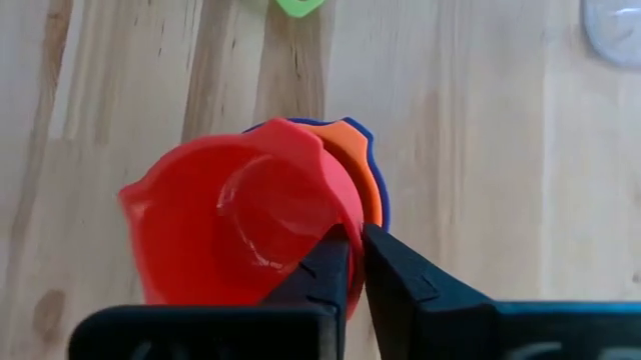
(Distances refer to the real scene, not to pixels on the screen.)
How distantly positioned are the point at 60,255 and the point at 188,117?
0.116 metres

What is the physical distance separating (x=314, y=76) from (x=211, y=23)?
78 millimetres

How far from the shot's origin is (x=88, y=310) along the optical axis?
19.4cm

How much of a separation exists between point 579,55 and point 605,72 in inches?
0.73

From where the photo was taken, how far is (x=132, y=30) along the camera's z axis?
21.3 centimetres

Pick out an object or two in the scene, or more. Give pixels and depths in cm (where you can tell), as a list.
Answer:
- red cup (235,225): 12.6 cm
- orange cup (363,164)

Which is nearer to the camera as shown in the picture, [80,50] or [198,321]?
[198,321]

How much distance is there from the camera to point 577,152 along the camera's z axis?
0.194 m

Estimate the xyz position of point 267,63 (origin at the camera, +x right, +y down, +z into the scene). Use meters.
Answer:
(-0.038, -0.075, 0.207)

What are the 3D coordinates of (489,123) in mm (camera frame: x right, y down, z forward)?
(100, -35, 198)

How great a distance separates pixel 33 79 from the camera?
211 mm

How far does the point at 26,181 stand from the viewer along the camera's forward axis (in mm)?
204

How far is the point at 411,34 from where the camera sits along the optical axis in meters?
0.207

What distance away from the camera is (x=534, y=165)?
194 mm

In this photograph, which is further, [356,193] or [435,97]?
[435,97]

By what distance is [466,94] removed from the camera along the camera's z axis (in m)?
0.201

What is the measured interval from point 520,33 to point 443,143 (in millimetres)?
88

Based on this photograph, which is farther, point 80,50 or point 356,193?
point 80,50
